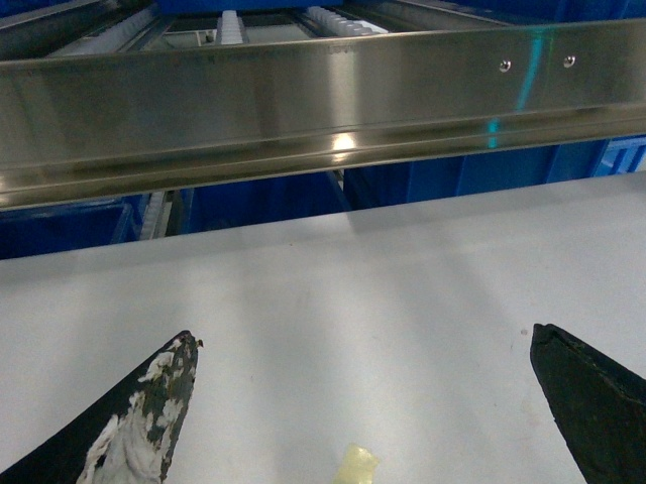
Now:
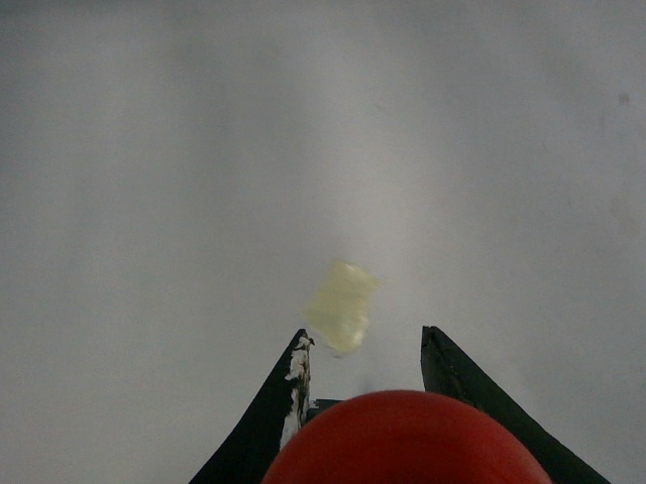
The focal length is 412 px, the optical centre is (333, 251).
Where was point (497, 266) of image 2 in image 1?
[452, 448]
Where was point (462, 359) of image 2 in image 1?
on the gripper
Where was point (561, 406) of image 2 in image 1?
out of view
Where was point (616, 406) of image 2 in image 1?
out of view
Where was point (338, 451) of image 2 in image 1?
out of view
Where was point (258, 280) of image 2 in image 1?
[303, 458]
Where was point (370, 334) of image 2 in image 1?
out of view
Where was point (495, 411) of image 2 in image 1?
on the gripper
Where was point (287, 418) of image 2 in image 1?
on the gripper
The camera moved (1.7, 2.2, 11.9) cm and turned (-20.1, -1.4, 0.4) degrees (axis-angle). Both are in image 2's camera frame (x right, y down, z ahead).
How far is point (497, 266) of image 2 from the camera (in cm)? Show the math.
Match in image 1: (452, 448)
Lens distortion: small
Corrected for the turn = (452, 448) rotated by (20.1, 1.4, -0.4) degrees = (452, 290)
Parallax in x = 452 − 497 = -45 px
Pixels from centre = 452 − 333 = 119 px
Depth = (focal length × move right − pixels from centre × move ahead) ÷ parallax = (412 × 1.7 − 119 × 11.9) ÷ (-45) = (700.4 − 1416.1) ÷ (-45) = -715.7 ÷ (-45) = 15.9 cm
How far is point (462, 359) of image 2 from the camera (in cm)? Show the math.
Match in image 1: it moves with the camera, so can't triangulate
Depth ≈ 8.4 cm
